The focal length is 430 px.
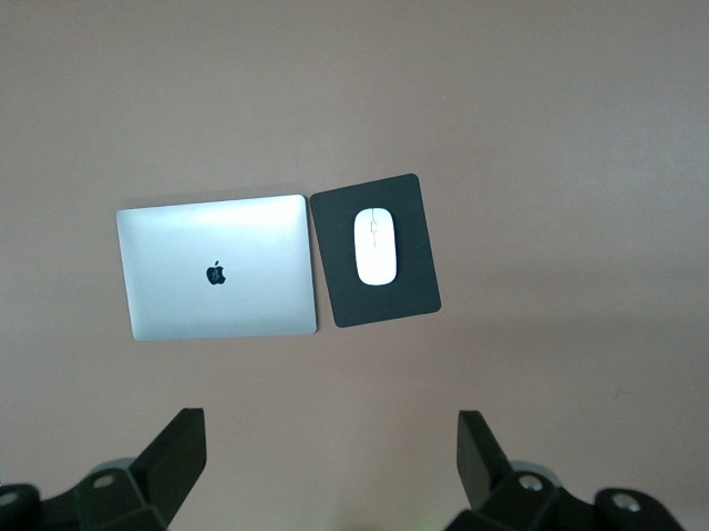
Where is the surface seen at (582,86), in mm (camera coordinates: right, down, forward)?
(310, -254, 588)

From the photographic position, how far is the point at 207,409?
2.308 feet

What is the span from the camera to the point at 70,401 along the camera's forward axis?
2.385ft

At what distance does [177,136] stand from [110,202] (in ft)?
0.508

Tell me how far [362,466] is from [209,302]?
358 mm

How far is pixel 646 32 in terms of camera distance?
22.54 inches

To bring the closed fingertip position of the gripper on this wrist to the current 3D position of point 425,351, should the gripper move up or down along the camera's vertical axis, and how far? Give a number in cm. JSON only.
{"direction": "down", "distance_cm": 6.1}

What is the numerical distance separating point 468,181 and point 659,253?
0.951ft

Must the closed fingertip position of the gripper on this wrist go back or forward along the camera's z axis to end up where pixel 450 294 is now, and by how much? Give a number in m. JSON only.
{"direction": "forward", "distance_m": 0.477}

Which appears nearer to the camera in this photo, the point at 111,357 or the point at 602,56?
the point at 602,56

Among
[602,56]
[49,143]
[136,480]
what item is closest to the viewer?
[136,480]

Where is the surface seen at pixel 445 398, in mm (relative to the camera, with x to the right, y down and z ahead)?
(136, 199, 662)

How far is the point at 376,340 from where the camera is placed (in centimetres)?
66.1

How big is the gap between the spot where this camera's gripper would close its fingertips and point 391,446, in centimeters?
56.3

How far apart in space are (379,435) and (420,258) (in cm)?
28.9

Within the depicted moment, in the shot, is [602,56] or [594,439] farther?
[594,439]

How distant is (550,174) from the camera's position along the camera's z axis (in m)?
0.606

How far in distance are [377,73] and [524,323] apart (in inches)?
16.68

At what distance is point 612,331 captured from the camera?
62.5 cm

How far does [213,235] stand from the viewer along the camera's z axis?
2.157 feet

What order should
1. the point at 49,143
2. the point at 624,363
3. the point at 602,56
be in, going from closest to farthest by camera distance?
the point at 602,56 → the point at 624,363 → the point at 49,143

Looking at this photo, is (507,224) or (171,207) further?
(171,207)

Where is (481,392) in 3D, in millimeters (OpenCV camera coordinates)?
(189, 187, 655)

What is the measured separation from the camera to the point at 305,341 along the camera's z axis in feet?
2.206

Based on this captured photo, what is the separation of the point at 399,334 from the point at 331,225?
0.641 feet

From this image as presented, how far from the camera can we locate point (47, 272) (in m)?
0.701

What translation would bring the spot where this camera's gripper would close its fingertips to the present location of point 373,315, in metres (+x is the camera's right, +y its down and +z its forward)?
(0.034, 0.007, 0.492)
